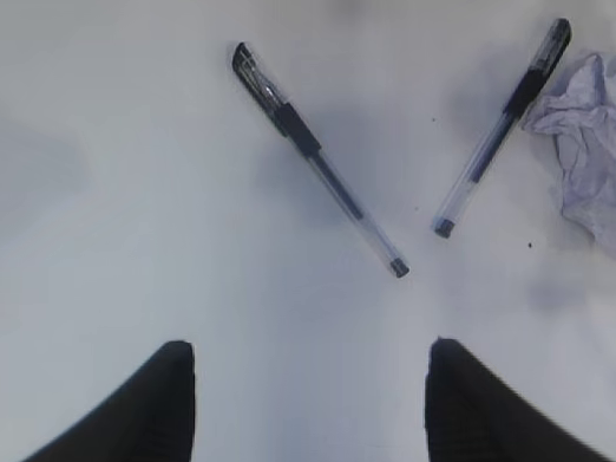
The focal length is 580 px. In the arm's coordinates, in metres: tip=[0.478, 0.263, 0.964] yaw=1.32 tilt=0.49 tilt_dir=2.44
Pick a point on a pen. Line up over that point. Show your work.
Pen: pixel (251, 76)
Where the gripper would land: (225, 312)
Gap right in the image ≈ 0.011 m
Gap up in the image ≈ 0.125 m
Image right, in the arm's axes = (cos(yaw), sin(yaw)) = (cos(1.32), sin(1.32)) = (0.248, 0.969)
Image up, in the arm's axes = (-sin(yaw), cos(yaw)) = (-0.969, 0.248)
Move = gap right × image right + gap up × image up = 0.011 × (0.248, 0.969) + 0.125 × (-0.969, 0.248) = (-0.118, 0.042) m
New position = tip + move = (0.478, 0.263) + (-0.118, 0.042) = (0.360, 0.305) m
Distance to move = √((-0.118)² + 0.042²) = 0.125 m
Lined up before moving (within 0.02 m)? 0.125 ≥ 0.02, so no
